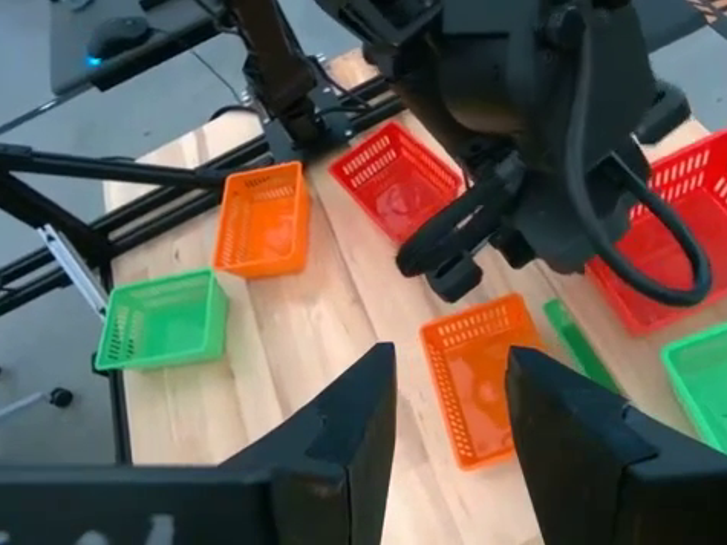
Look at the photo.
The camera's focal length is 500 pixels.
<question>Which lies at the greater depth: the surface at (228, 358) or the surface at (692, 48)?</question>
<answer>The surface at (692, 48).</answer>
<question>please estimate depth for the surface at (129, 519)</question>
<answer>About 3.6cm.</answer>
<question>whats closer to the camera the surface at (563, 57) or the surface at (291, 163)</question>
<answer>The surface at (563, 57).</answer>
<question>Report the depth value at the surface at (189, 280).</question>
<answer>About 67.4cm.</answer>
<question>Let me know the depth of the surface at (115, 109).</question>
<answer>About 236.9cm.</answer>
